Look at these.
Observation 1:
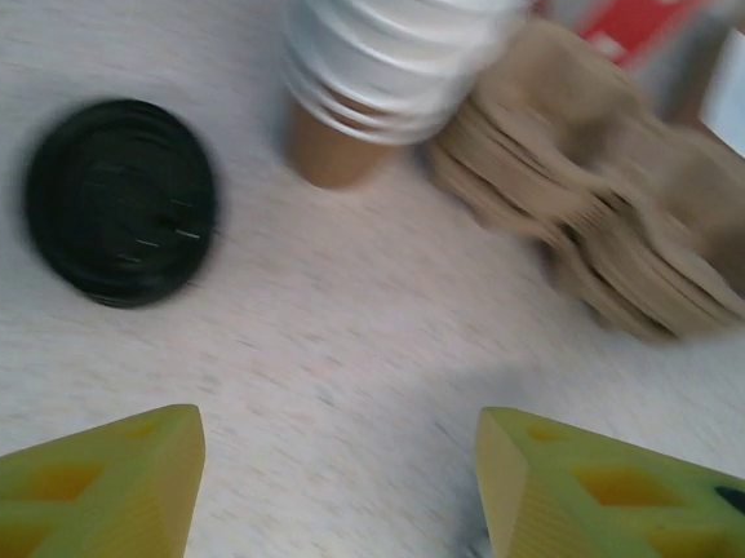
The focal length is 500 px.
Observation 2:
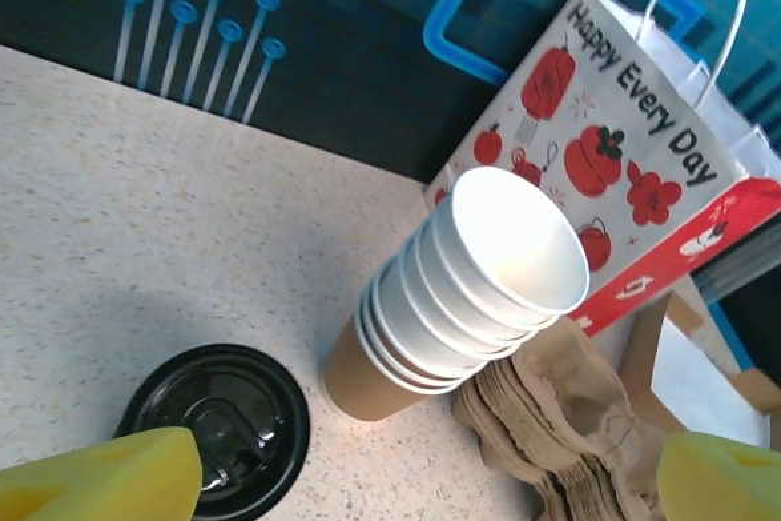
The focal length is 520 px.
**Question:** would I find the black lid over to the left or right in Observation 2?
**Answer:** Left

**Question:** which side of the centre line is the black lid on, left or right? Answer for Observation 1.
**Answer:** Left

